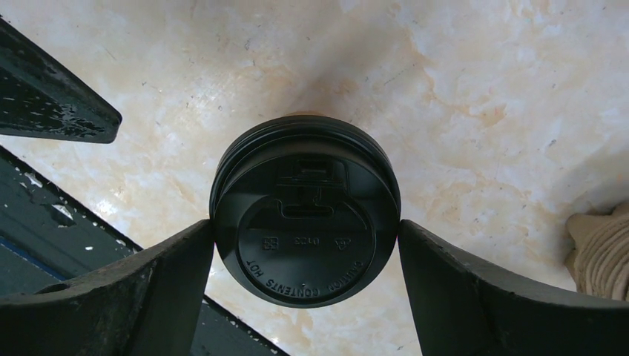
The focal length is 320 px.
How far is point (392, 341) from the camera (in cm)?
32.1
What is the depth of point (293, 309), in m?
0.298
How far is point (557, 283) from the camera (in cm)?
30.4
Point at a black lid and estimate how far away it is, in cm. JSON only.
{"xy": [304, 199], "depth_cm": 12.8}
